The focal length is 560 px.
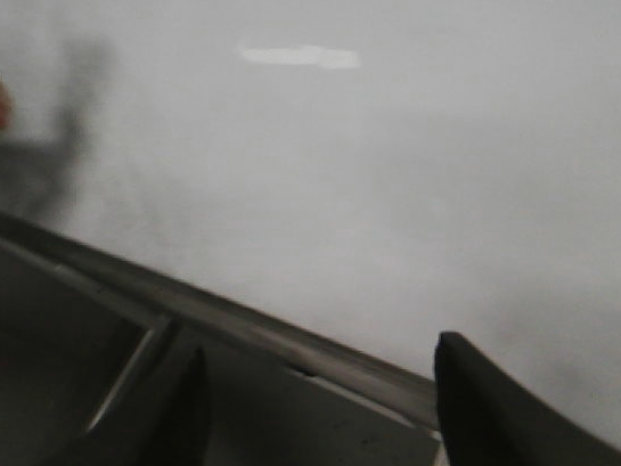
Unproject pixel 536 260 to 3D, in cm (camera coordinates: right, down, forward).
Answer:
(7.3, 0.9, 17.9)

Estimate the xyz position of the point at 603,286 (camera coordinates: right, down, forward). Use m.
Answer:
(0.089, 0.016, 0.168)

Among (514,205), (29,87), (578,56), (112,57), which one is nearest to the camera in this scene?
(578,56)

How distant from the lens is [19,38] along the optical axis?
318 millimetres

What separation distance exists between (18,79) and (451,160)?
272 millimetres

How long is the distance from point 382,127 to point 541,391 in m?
0.108

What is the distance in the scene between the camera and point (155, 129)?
0.897ft

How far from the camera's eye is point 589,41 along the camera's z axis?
0.150 meters

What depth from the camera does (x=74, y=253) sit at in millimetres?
358

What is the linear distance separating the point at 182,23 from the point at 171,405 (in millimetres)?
194

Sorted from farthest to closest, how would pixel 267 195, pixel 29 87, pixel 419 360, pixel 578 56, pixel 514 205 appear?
pixel 29 87
pixel 267 195
pixel 419 360
pixel 514 205
pixel 578 56

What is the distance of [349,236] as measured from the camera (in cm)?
22.2

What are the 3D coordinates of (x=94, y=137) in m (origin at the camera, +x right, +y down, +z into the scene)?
(-0.118, -0.052, 0.308)

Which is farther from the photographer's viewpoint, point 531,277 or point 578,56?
point 531,277

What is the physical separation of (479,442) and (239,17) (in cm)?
18.4

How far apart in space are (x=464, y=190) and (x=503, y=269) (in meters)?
0.029

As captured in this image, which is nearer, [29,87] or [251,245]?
[251,245]

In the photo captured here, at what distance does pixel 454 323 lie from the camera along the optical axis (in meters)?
0.207

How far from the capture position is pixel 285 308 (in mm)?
258

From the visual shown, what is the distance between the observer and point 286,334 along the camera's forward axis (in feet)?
0.849

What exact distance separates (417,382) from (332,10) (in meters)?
0.145

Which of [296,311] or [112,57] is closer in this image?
[296,311]

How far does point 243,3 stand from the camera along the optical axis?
217 mm
